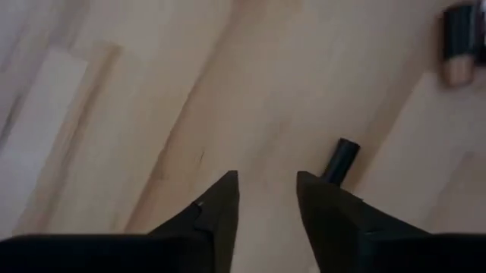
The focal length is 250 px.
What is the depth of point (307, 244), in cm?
17.7
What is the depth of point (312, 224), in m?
0.087
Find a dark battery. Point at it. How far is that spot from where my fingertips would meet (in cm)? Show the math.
Where the fingertips would meet: at (267, 181), depth ≈ 11.0 cm
Dark battery: at (339, 160), depth ≈ 16.9 cm
Ahead = object depth - fingertip depth = 16.9 - 11.0 = 5.9 cm
Right of the fingertips ≈ 5.5 cm
Down from the fingertips ≈ -0.4 cm
Straight-line distance = √(ahead² + right² + down²) = √(5.9² + 5.5² + (-0.4)²) = 8.1 cm
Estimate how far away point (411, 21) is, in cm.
16.3
